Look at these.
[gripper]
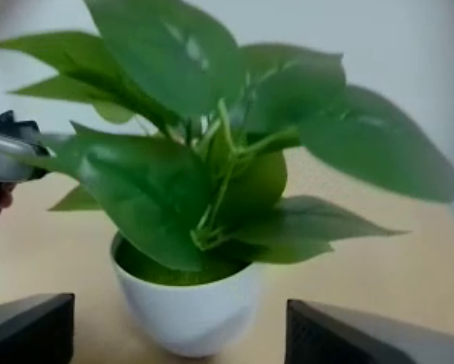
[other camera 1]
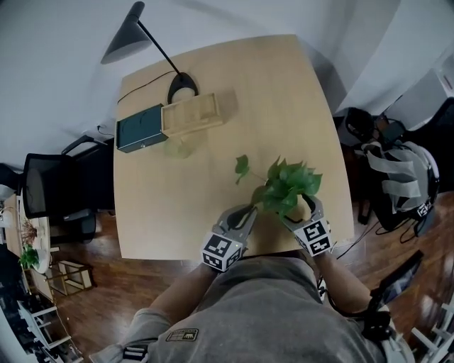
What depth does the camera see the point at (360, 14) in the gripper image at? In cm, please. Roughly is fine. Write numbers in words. sixty-one centimetres
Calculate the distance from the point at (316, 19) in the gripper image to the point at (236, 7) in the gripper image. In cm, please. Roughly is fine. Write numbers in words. twenty-nine centimetres
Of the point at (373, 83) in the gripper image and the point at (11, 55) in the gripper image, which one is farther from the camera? the point at (11, 55) in the gripper image
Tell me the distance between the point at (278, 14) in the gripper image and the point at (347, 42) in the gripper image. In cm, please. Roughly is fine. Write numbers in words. twenty-four centimetres
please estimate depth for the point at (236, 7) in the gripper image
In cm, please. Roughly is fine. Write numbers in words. seventy-five centimetres
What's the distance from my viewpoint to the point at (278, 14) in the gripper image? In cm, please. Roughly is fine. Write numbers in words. seventy-one centimetres
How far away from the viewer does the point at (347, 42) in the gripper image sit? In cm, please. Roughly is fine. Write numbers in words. sixty-six centimetres
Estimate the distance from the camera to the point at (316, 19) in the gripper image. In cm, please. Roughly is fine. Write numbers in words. sixty-seven centimetres
